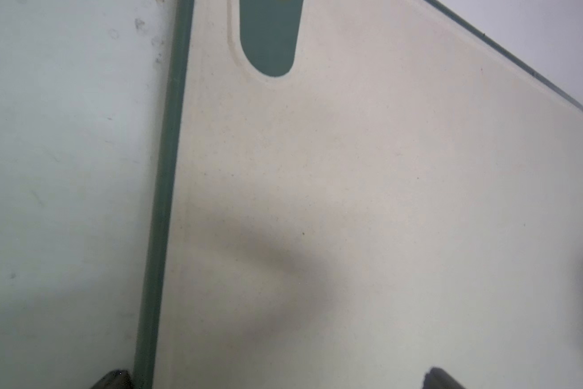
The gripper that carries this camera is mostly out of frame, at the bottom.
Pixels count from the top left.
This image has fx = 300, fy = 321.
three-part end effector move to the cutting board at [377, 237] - 5 centimetres to the right, 1 centimetre up, 6 centimetres forward
